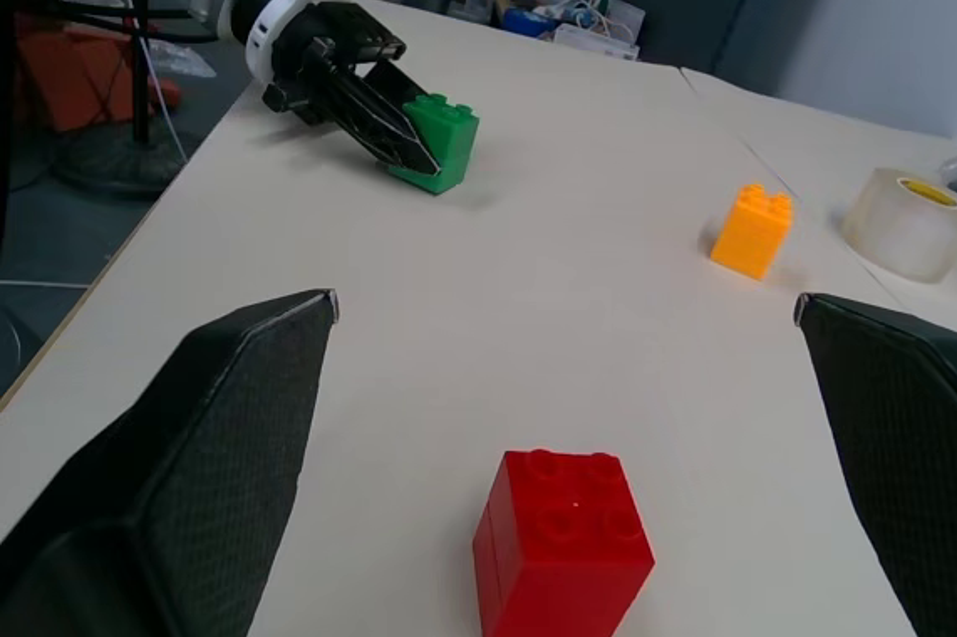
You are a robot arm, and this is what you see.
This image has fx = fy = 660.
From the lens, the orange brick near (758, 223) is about 35.1 cm away.
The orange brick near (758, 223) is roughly 3.1 cm across.
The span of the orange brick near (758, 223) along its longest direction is 4.7 cm.
